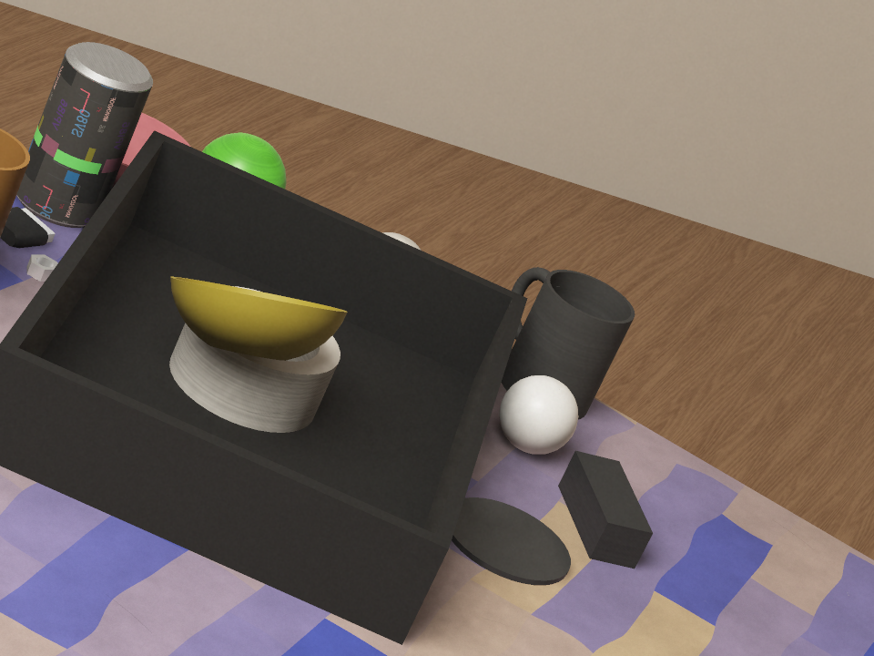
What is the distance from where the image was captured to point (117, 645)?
5.468 feet

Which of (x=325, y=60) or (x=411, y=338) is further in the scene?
(x=325, y=60)

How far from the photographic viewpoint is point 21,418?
176.7 centimetres

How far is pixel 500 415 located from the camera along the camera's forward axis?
2.067m

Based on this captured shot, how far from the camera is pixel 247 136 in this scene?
2182 mm

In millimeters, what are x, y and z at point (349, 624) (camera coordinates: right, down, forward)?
(-54, 183, 1785)

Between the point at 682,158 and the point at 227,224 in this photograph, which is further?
the point at 682,158

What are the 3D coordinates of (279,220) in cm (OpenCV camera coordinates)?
(-11.6, -7.9, 211.5)

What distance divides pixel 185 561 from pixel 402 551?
0.134 metres

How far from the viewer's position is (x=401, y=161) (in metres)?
4.813

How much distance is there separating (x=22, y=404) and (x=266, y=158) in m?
0.462

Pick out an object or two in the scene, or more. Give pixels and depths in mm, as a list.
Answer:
- block (604, 509): 1982 mm
- plug (25, 230): 2039 mm

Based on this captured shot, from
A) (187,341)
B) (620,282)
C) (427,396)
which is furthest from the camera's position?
(620,282)

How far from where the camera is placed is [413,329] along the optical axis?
213.3 cm

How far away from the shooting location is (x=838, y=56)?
4.986 m

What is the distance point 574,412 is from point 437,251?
2.510m

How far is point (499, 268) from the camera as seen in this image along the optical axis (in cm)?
459.9

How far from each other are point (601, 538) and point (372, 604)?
247mm
